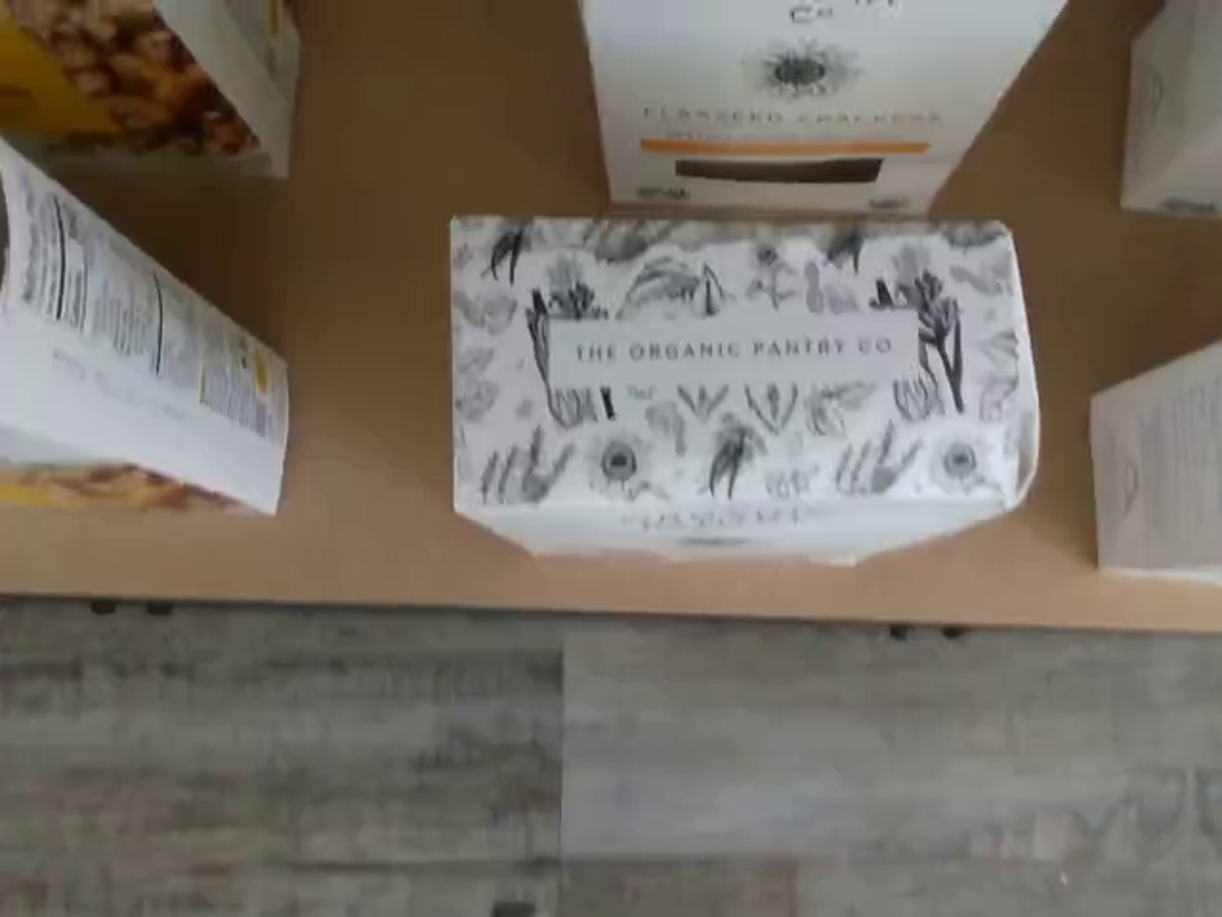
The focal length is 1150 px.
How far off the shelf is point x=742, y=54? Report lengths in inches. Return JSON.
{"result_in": 4.8}
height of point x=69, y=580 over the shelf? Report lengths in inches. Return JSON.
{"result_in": 0.0}
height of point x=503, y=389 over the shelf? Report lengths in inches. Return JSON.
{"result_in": 7.2}
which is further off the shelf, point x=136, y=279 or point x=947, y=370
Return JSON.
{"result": "point x=947, y=370"}
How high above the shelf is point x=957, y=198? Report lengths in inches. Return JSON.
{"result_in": 0.0}
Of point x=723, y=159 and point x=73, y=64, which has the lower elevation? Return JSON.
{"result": "point x=723, y=159"}
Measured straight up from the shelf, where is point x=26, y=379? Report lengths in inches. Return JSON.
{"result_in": 7.1}
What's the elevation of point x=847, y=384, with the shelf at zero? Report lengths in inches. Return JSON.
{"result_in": 7.4}
